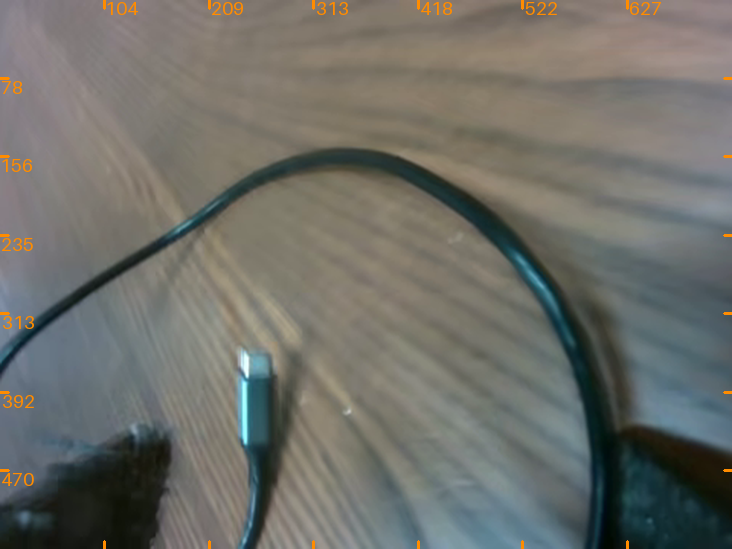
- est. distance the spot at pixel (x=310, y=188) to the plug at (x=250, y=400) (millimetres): 73
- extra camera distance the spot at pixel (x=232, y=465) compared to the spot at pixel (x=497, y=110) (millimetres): 46
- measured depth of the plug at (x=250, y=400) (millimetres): 164
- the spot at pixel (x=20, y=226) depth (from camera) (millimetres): 378
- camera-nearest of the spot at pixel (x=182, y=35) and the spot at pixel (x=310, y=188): spot at pixel (x=310, y=188)
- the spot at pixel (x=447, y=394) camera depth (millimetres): 125
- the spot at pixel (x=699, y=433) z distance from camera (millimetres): 89
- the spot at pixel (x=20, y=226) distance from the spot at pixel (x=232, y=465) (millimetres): 308
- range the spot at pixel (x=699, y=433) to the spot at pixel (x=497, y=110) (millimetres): 88
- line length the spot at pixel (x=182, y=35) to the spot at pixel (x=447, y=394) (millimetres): 233
